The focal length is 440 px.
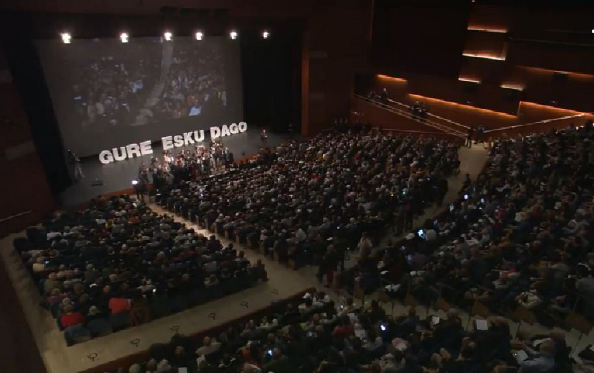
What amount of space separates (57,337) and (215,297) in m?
3.20

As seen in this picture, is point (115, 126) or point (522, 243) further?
point (115, 126)

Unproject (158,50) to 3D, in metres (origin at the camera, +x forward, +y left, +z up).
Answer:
(20.11, 6.41, 6.30)

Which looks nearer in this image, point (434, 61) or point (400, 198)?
point (400, 198)

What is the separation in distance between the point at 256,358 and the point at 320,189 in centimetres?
738

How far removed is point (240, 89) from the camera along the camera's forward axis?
24.0m

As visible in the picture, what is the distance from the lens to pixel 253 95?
24.7 m

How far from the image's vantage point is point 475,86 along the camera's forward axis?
71.4 ft

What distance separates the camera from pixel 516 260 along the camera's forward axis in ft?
28.8

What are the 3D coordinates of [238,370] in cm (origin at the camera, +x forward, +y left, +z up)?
(709, 95, -299)

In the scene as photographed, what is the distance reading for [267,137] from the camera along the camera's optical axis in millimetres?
23172

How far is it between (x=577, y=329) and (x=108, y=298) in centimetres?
869

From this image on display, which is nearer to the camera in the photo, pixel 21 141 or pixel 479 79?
pixel 21 141

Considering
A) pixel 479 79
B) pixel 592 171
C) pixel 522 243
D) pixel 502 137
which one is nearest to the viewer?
pixel 522 243

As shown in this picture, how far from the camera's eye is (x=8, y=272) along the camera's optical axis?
443 inches

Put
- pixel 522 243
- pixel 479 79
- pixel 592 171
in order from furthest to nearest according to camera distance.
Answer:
pixel 479 79 > pixel 592 171 > pixel 522 243

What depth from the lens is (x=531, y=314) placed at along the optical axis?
7.42 metres

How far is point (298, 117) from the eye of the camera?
24.6m

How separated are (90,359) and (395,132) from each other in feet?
59.6

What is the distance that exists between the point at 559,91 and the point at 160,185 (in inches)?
679

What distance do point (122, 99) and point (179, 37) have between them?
396 centimetres

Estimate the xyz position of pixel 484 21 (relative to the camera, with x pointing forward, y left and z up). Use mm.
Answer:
(21250, -9156, 8066)

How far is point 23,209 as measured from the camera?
573 inches
